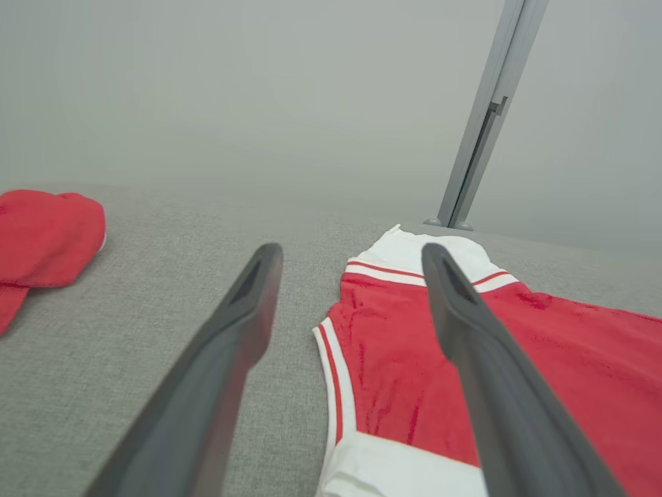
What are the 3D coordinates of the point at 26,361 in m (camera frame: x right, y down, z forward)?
(-0.177, 0.066, 0.222)

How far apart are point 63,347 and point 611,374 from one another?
0.38 metres

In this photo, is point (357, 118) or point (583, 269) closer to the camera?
point (583, 269)

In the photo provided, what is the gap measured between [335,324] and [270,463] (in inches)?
3.80

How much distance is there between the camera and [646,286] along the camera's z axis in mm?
384

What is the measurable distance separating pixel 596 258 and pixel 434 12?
0.45m

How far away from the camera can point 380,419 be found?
0.21 m

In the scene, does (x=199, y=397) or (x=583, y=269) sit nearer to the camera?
(x=199, y=397)

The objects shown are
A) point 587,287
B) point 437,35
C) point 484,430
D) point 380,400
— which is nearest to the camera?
point 484,430

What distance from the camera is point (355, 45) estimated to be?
58.9 cm

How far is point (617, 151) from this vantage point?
650 mm

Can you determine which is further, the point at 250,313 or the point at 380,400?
the point at 380,400

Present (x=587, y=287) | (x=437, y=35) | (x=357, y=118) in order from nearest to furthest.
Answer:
(x=587, y=287) → (x=437, y=35) → (x=357, y=118)

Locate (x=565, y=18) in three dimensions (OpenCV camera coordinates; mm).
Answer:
(391, -385, 542)

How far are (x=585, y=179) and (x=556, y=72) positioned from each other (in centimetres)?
23.1

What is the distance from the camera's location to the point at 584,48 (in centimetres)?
56.2

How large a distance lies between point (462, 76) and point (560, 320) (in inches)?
18.74

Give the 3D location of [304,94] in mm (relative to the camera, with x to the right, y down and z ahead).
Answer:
(-47, -274, 637)

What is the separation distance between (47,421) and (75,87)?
671 mm

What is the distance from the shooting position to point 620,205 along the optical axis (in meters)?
0.71

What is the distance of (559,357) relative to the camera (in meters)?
0.26

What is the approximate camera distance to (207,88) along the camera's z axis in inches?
25.34

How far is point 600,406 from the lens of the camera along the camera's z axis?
0.758 ft
